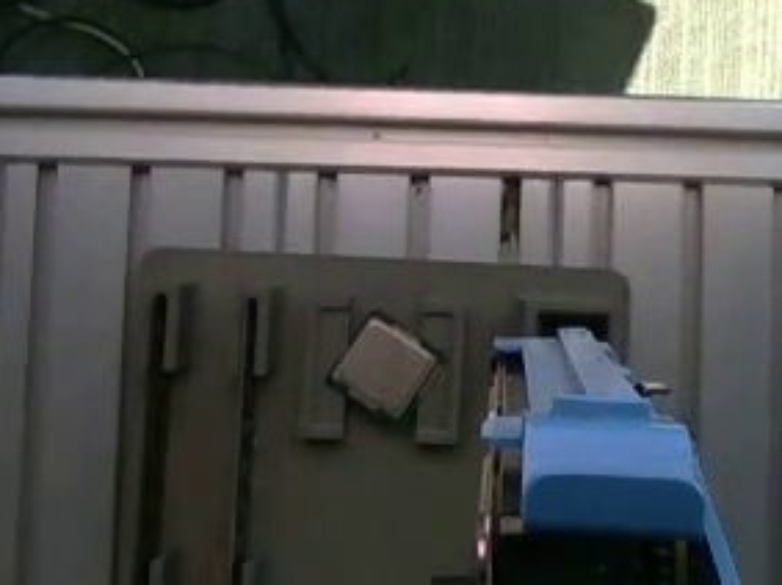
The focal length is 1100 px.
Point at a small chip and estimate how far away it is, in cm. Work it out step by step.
Pixel: (388, 365)
Edge pixels: (362, 406), (409, 331)
Size in pixels = √((409 − 362)² + (406 − 331)²) = 89 px
Actual size ≈ 3.6 cm
Distance = focal length × actual size ÷ size in pixels = 1100 × 3.6 ÷ 89 = 44.5 cm
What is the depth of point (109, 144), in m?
0.469
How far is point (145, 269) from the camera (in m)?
0.457
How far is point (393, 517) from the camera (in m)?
0.455
